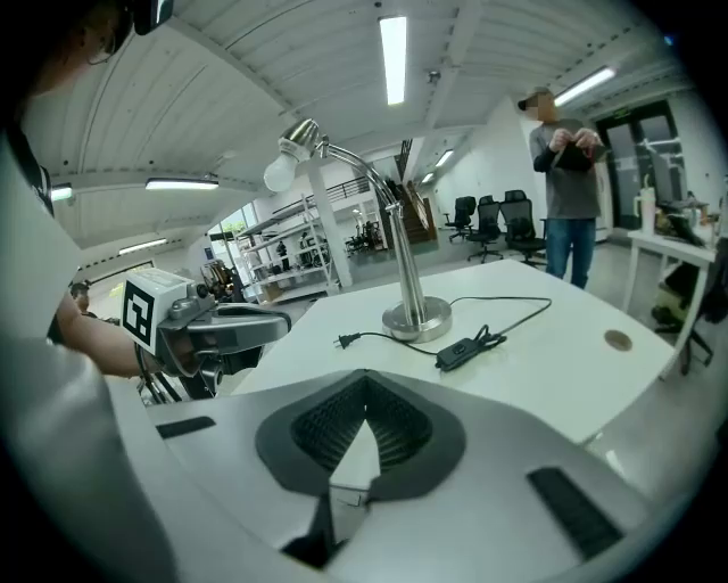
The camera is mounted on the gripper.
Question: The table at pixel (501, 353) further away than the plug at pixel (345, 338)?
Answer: No

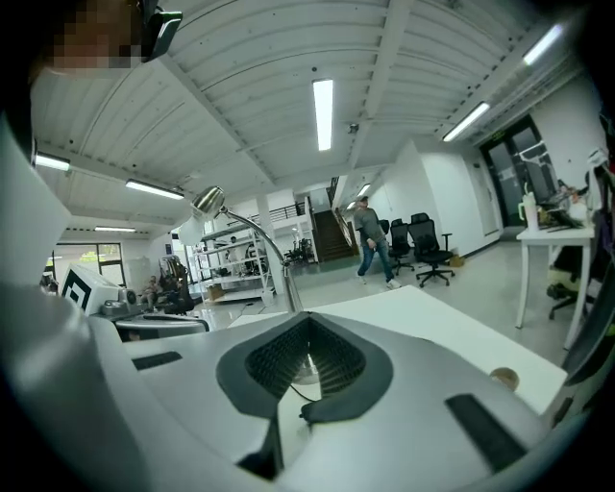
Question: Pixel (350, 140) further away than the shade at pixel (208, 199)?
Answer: Yes

